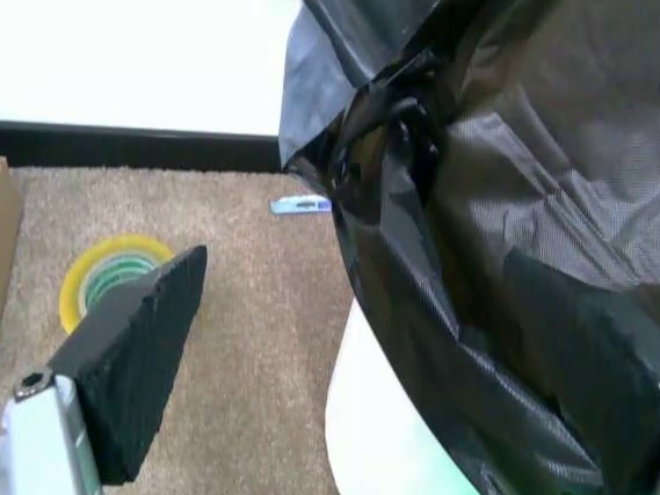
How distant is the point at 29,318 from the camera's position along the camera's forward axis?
0.39m

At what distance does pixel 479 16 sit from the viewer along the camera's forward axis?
0.767 feet

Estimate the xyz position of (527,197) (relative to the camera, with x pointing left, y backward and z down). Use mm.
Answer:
(-119, -228, -22)

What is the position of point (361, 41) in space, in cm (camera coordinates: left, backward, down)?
(-1.9, -22.5, -9.2)

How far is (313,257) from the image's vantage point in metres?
0.53

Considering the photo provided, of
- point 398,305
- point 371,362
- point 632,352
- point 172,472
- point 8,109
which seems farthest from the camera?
point 8,109

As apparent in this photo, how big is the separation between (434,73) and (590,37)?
83mm

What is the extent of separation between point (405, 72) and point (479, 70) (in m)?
0.05

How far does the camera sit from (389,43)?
22.4cm

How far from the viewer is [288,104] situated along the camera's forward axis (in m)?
0.26

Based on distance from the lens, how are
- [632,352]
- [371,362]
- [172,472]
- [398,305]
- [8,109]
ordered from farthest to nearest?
[8,109] → [172,472] → [371,362] → [398,305] → [632,352]

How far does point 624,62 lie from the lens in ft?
0.64

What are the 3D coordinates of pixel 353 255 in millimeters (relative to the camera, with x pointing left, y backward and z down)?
(-14, -230, 4)

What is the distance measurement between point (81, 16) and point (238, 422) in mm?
378

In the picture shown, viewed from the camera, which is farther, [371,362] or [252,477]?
[252,477]

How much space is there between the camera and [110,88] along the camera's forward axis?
46.5 centimetres

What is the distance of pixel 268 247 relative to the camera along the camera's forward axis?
0.52m

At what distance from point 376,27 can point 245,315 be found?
316 mm

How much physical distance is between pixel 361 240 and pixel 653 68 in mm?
157

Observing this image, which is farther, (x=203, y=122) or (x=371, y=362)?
(x=203, y=122)

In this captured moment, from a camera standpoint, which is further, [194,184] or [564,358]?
[194,184]

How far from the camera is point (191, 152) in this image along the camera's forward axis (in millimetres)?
541

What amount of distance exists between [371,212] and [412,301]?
46 mm
